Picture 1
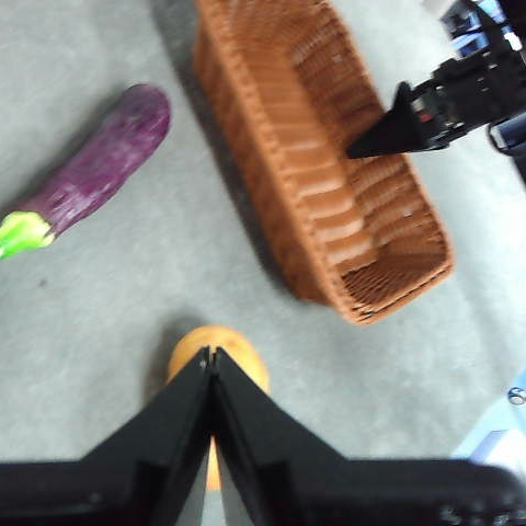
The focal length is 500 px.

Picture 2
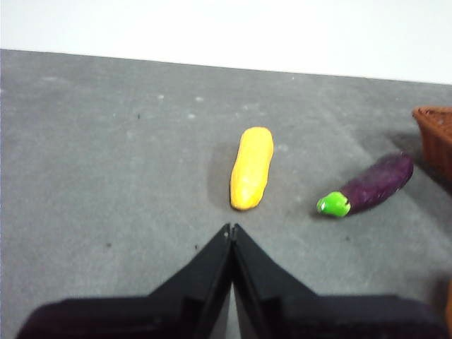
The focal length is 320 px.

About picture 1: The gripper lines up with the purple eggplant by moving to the left.
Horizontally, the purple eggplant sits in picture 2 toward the right.
